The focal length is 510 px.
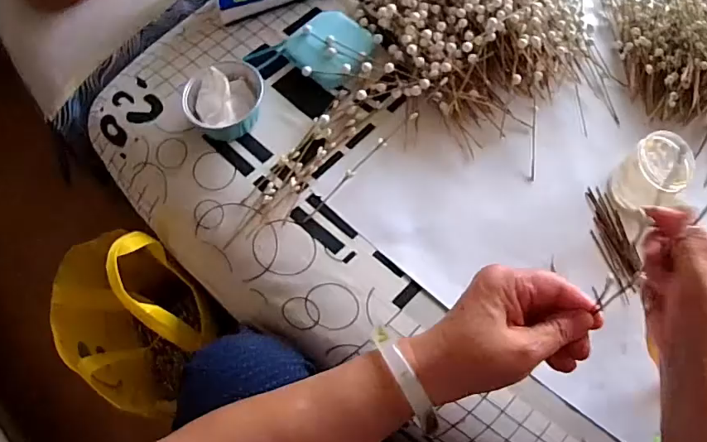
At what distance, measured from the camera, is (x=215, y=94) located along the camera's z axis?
1.574ft

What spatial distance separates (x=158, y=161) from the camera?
1.611ft

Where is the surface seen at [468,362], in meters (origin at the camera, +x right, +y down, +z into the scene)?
(0.064, 0.084, 0.285)

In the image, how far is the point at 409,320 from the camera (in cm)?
43.2

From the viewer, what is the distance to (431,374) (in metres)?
0.293

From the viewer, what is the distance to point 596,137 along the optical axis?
495 mm

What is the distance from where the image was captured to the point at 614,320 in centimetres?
43.4

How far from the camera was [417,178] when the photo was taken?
48.4cm

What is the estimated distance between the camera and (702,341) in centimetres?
29.5

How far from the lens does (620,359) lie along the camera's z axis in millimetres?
416
